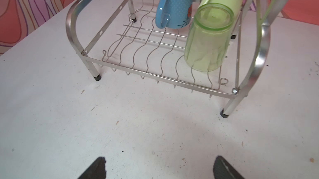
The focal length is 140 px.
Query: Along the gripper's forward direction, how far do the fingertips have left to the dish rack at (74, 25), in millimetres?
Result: 212
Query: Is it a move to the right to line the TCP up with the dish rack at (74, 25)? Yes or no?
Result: No
